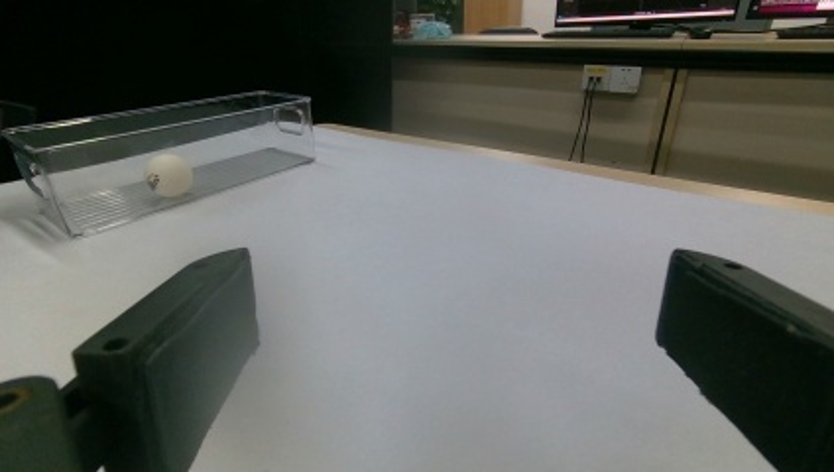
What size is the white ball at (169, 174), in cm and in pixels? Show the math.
True size ≈ 3.7 cm
Opposite edges: (169, 154), (169, 195)
Size in the image = 195 − 154 = 41 px
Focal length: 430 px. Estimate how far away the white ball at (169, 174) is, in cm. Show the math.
Depth = focal length × true size ÷ size in the image = 430 × 3.7 ÷ 41 = 38.8 cm
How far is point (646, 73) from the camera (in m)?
1.357
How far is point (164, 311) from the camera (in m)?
0.063
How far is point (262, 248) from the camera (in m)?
0.320
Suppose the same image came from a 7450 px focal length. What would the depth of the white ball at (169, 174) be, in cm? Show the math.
Depth = focal length × true size ÷ size in the image = 7450 × 3.7 ÷ 41 = 672.3 cm
